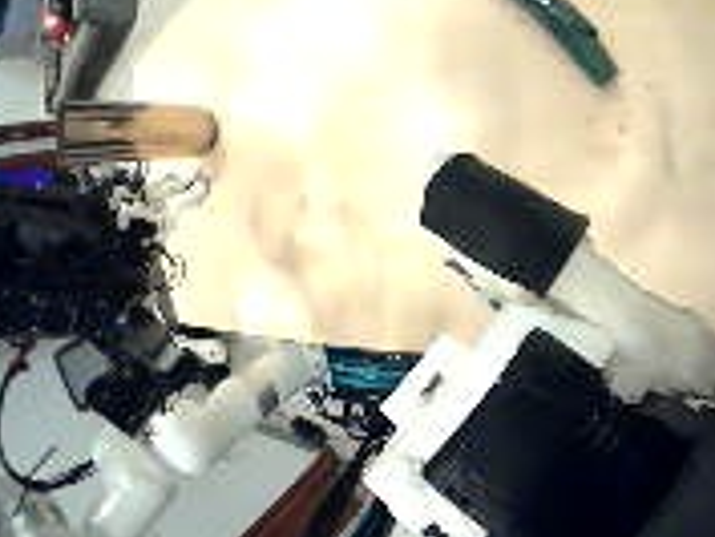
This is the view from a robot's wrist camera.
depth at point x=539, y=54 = 0.25 m.
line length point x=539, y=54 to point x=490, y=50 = 0.05 m.
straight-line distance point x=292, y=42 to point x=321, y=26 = 0.05 m.
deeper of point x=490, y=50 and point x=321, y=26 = Point x=321, y=26.
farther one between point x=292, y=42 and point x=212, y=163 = Point x=212, y=163.
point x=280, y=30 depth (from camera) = 0.38 m.
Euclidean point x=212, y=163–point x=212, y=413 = 0.46 m.
